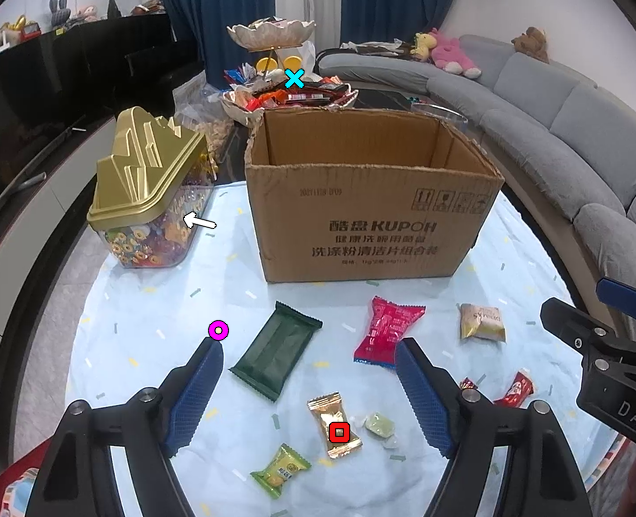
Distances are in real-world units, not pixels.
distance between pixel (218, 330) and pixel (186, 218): 16.1 cm
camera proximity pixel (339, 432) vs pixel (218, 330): Pixel (339, 432)
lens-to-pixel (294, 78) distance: 68.5 cm
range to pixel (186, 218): 32.7 cm
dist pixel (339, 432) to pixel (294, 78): 85.2 cm
